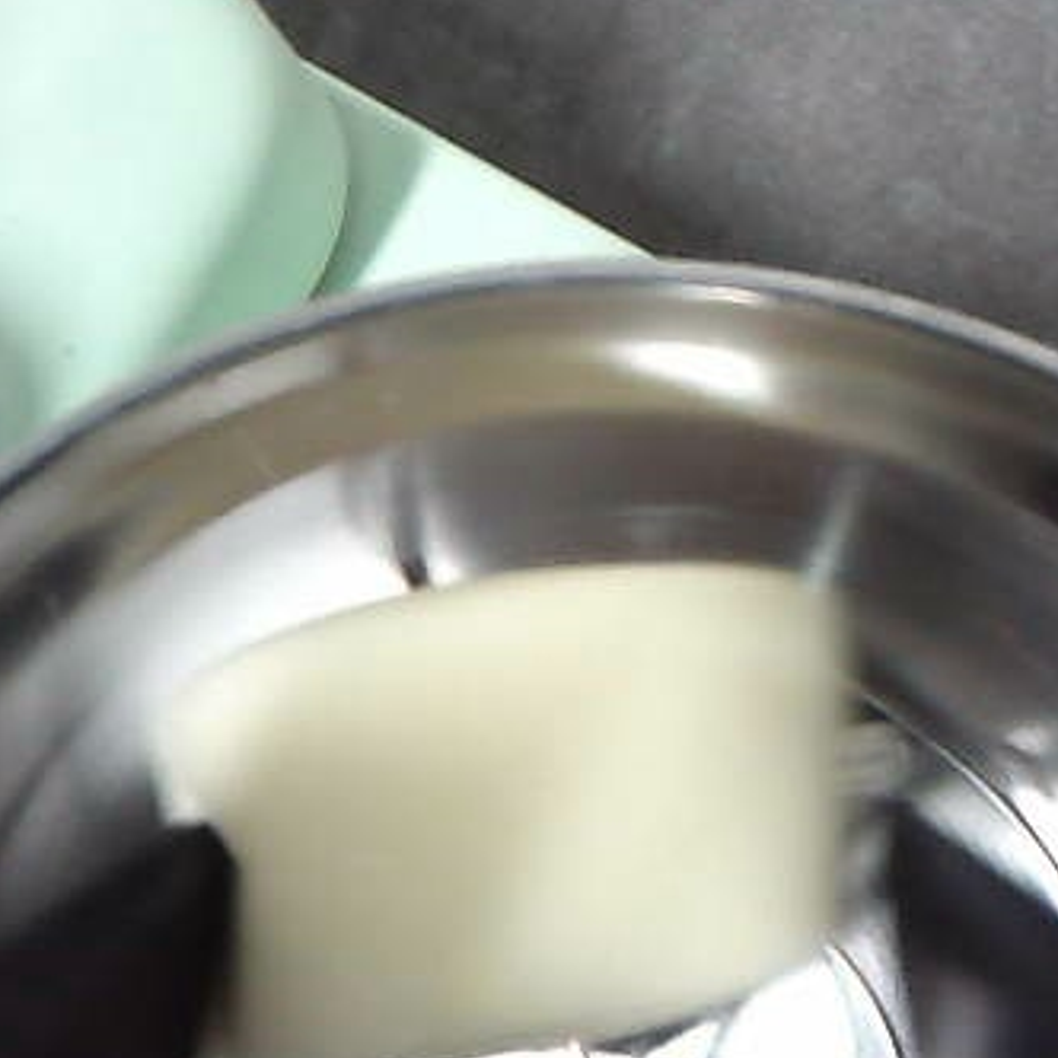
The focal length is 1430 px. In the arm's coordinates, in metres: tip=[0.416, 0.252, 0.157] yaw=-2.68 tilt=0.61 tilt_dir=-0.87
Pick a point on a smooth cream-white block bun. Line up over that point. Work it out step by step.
Smooth cream-white block bun: pixel (514, 807)
Where the gripper would land: (566, 856)
Error right in the image ≈ -0.004 m
Error up in the image ≈ 0.004 m
Image right, in the arm's axes = (cos(yaw), sin(yaw)) = (cos(-2.68), sin(-2.68)) = (-0.895, -0.445)
Image up, in the arm's axes = (-sin(yaw), cos(yaw)) = (0.445, -0.895)
Move = error right × image right + error up × image up = -0.004 × (-0.895, -0.445) + 0.004 × (0.445, -0.895) = (0.005, -0.002) m
Target = tip + move = (0.416, 0.252) + (0.005, -0.002) = (0.421, 0.250) m
Length of the move = √(0.005² + (-0.002)²) = 0.005 m
Lined up to begin with (within 0.02 m)? 0.005 < 0.02, so yes
